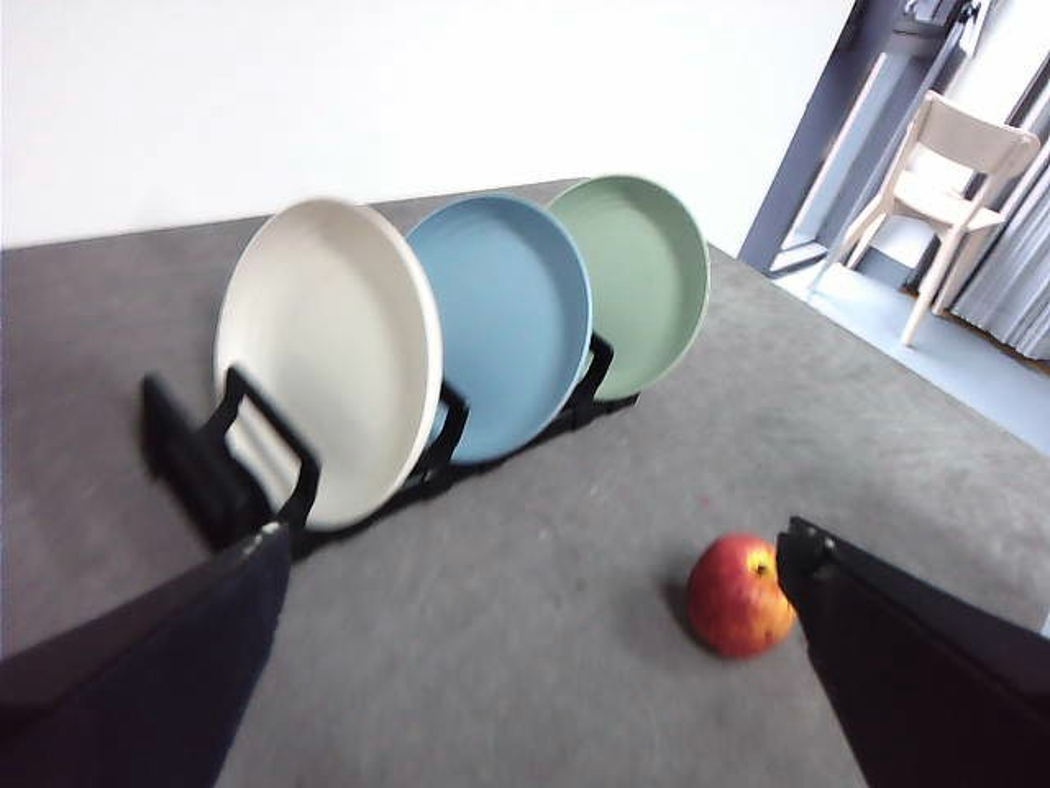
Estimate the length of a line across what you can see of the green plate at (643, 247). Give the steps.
Actual span ~ 18.6 cm
Opposite edges: (615, 177), (665, 374)
Span in pixels = sqrt((665 - 615)**2 + (374 - 177)**2) = 203 px
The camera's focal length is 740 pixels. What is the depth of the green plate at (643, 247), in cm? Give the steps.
Distance from the camera = focal length * actual span / span in pixels = 740 * 18.6 / 203 = 67.8 cm
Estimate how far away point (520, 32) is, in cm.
88.5
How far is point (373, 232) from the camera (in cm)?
45.3
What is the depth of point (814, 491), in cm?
68.3
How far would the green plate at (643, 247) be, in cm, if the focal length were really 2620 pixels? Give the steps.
Distance from the camera = focal length * actual span / span in pixels = 2620 * 18.6 / 203 = 240.1 cm
